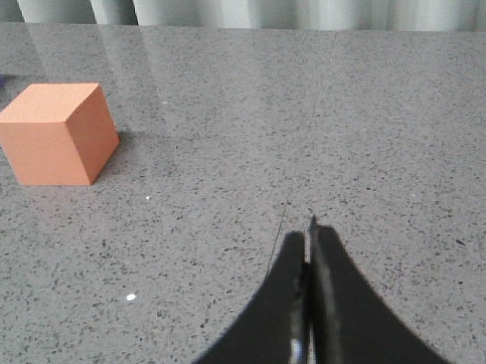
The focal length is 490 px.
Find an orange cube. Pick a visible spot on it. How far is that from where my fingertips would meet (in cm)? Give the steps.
Where the fingertips would meet: pixel (314, 266), depth ≈ 11.7 cm
Orange cube: pixel (57, 133), depth ≈ 36.9 cm
Forward = object depth - fingertip depth = 36.9 - 11.7 = 25.2 cm
Right of the fingertips ≈ -18.6 cm
Down from the fingertips ≈ -3.0 cm
Straight-line distance = sqrt(forward^2 + right^2 + down^2) = sqrt(25.2^2 + (-18.6)^2 + (-3.0)^2) = 31.5 cm
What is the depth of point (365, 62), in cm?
55.8
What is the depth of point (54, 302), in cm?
30.3
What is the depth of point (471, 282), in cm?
30.1
